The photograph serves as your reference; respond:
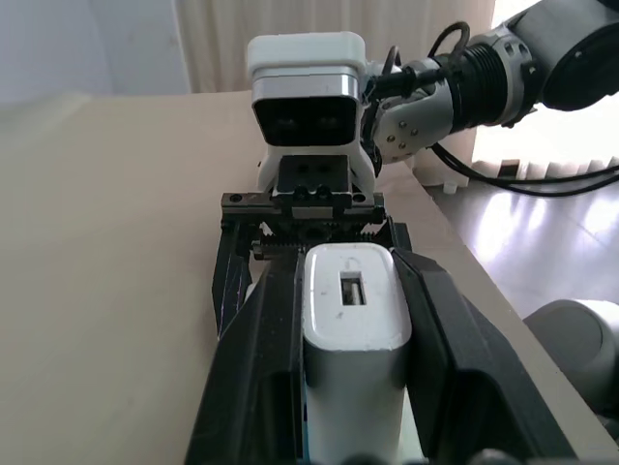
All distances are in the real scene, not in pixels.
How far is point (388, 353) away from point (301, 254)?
0.036 meters

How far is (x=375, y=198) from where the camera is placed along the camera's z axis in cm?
19.2

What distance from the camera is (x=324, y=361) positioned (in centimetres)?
7.4

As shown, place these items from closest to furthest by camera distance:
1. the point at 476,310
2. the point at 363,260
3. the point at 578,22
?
the point at 476,310
the point at 363,260
the point at 578,22

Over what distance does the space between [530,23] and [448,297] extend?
0.289 metres

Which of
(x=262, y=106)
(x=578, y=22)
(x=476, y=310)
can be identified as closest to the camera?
(x=476, y=310)

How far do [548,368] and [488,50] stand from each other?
210mm

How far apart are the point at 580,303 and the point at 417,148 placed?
0.669 feet

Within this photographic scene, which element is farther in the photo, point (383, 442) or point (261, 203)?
point (261, 203)

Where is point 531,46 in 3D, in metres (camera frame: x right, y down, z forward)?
(0.157, -0.133, 0.266)

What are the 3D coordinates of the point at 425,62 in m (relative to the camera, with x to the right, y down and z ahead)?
(0.081, -0.120, 0.264)

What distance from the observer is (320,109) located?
0.505 feet

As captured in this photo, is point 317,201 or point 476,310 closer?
point 476,310

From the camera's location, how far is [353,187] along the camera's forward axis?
199 mm

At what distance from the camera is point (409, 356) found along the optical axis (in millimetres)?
75

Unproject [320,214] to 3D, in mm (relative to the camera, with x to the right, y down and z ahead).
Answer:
(5, -9, 182)

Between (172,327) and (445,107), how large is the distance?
227mm

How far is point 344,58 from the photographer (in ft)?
0.472

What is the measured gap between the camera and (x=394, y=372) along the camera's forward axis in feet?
0.246

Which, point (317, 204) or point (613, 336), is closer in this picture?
point (317, 204)

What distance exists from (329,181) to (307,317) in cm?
10.8

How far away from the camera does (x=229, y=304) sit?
16.6 cm

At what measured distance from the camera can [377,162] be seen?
24.7cm
